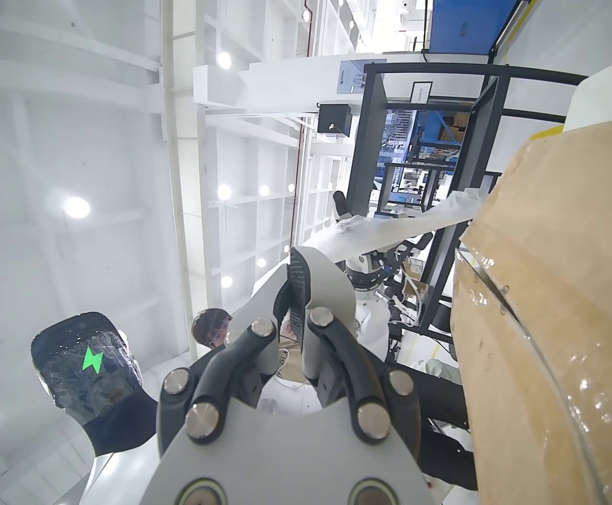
When the spot at (311,7) and the spot at (411,56) are compared by distance to the camera, the closer is the spot at (411,56).
Behind the spot at (467,312), at a greater camera distance, sits the spot at (110,465), by 10.4 centimetres.
From where the picture was taken, the spot at (506,210) is about 19.7 centimetres away.
